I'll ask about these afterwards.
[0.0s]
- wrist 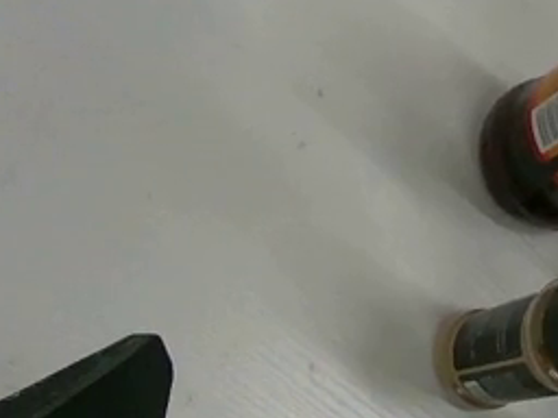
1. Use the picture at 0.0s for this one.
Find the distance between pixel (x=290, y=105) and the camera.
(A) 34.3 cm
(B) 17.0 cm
A
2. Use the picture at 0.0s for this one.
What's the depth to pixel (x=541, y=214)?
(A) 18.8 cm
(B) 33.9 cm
B
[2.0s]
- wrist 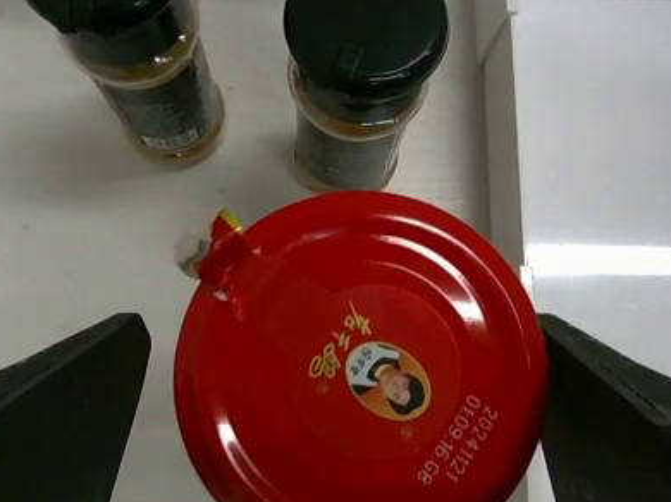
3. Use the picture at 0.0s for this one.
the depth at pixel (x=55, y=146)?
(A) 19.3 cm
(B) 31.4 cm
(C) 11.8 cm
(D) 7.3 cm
B
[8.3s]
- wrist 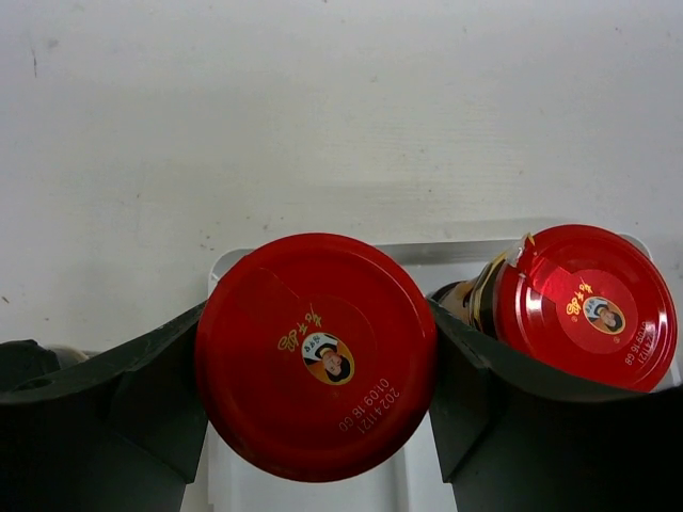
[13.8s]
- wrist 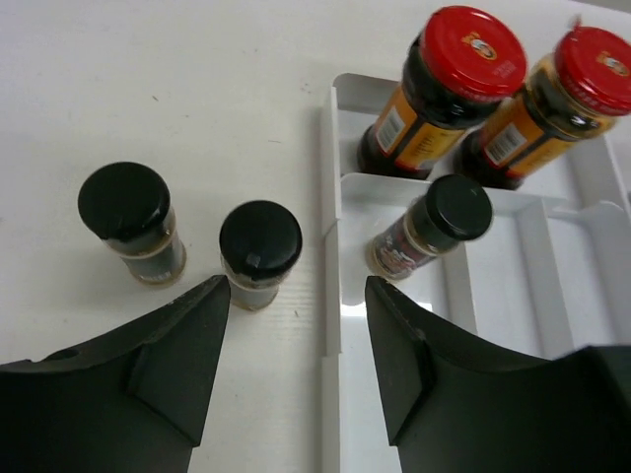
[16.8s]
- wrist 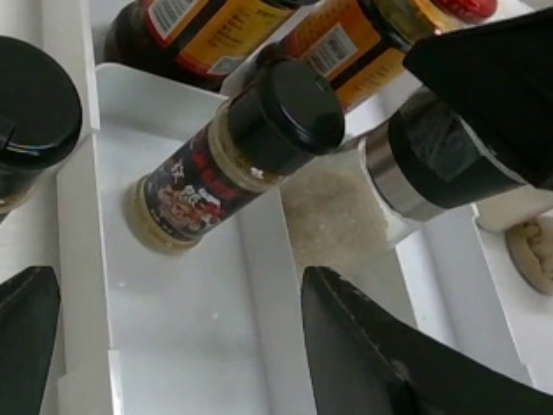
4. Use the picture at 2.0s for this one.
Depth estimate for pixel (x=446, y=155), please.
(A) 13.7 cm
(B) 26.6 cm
B
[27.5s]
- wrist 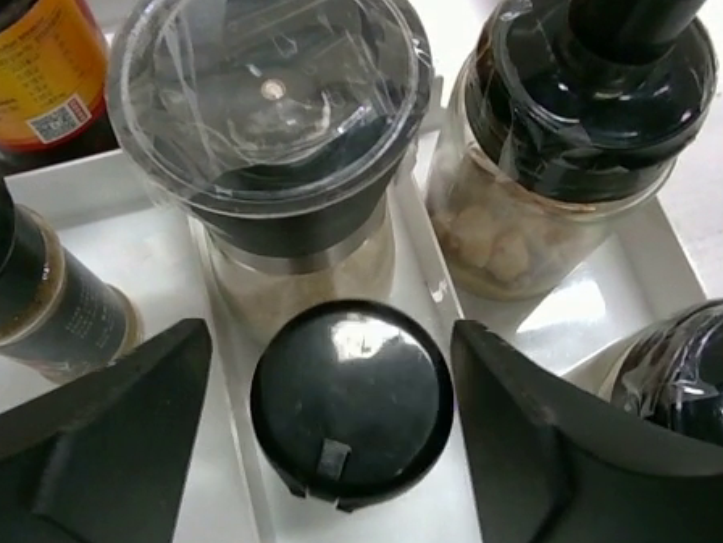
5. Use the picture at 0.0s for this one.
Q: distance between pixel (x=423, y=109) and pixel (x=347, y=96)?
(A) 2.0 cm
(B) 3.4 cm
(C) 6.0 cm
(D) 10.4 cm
B
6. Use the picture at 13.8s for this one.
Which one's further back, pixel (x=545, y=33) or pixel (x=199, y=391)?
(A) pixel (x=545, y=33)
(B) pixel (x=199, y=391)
A
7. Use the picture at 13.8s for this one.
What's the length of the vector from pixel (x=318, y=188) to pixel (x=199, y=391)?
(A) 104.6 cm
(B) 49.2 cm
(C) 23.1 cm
C
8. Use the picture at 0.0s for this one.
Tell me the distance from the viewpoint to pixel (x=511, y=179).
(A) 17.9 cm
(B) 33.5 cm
B
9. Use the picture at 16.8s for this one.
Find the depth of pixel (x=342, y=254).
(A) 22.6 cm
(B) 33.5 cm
B
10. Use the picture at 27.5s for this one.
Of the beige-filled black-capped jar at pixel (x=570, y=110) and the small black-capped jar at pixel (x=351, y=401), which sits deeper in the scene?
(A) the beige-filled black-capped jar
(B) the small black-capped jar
A
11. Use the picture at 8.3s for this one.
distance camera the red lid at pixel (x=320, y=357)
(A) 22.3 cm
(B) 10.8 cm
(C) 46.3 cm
B
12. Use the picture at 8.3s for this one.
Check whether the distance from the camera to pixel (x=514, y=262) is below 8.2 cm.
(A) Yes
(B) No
B
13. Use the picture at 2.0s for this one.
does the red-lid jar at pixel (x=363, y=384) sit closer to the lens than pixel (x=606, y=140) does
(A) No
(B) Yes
B
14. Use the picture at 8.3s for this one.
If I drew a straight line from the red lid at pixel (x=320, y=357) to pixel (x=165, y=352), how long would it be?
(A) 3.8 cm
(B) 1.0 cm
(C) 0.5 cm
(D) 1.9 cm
A
